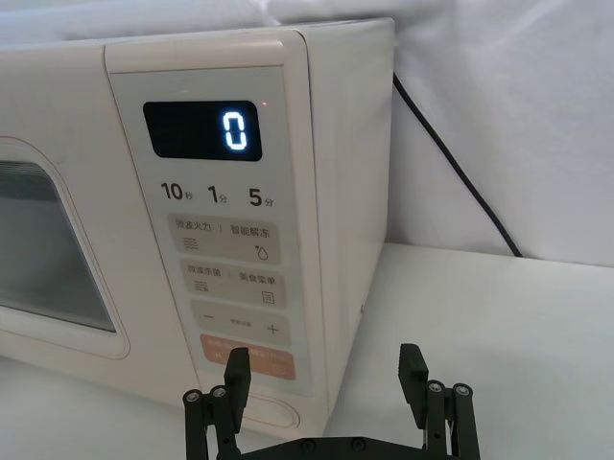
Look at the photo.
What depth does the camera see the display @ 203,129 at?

The camera is 154 mm from the display @ 203,129.

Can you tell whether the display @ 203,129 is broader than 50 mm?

no

